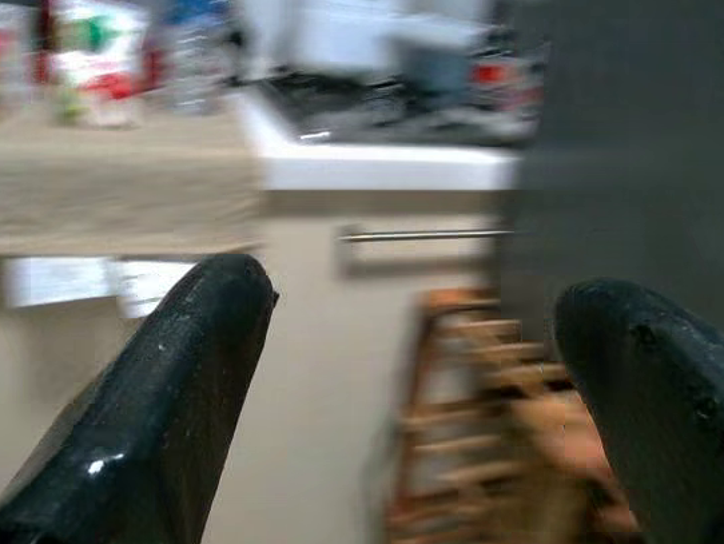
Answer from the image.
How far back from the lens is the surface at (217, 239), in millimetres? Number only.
485

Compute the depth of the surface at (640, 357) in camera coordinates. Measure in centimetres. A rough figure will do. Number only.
8

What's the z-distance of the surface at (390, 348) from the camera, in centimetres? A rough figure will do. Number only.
63

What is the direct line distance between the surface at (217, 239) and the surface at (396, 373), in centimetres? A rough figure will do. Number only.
28

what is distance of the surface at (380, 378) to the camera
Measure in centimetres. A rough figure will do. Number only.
64

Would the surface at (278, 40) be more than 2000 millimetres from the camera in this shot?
No.

